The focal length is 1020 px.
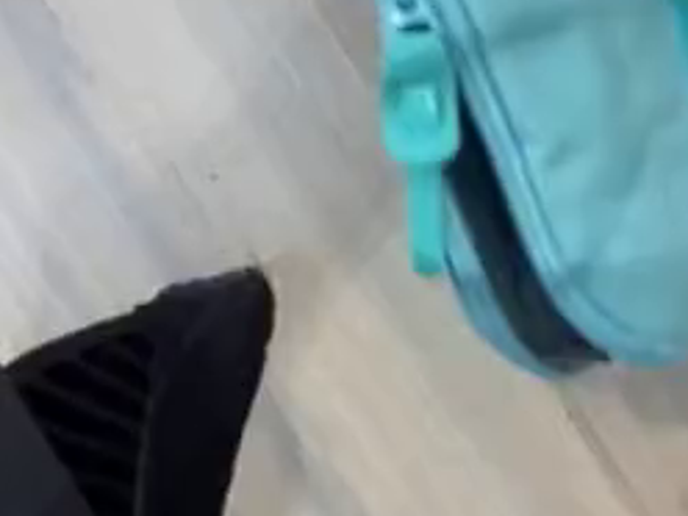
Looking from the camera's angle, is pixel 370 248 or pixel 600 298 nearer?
pixel 600 298

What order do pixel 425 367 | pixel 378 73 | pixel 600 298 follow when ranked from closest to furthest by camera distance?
pixel 600 298
pixel 378 73
pixel 425 367

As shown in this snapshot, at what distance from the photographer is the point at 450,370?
1.204ft

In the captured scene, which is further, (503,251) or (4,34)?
(4,34)

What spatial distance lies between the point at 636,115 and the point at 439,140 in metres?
0.058

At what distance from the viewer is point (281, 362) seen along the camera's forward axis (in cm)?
39.4

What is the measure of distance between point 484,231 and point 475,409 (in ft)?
0.434

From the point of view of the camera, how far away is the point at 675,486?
345 mm

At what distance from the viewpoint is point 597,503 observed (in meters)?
0.358

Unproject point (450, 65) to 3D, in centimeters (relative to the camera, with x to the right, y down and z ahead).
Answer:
(2.5, -4.5, 23.4)

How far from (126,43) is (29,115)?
5.3 centimetres

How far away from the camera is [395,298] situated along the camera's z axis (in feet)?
1.207

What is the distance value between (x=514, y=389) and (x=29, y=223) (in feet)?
0.665

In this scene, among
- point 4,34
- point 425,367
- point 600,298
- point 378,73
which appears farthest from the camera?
point 4,34

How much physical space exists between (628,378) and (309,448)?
12.9 cm

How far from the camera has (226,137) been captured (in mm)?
377

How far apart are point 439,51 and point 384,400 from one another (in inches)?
7.10

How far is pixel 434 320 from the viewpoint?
1.195 feet

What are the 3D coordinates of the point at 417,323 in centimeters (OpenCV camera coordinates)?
(2.7, 2.3, 36.7)

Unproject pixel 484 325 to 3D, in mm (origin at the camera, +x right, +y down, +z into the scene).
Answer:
(37, 18, 262)

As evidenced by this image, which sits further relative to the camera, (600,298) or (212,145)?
(212,145)

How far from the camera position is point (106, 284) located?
416 millimetres

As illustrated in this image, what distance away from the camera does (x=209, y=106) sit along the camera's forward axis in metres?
0.376
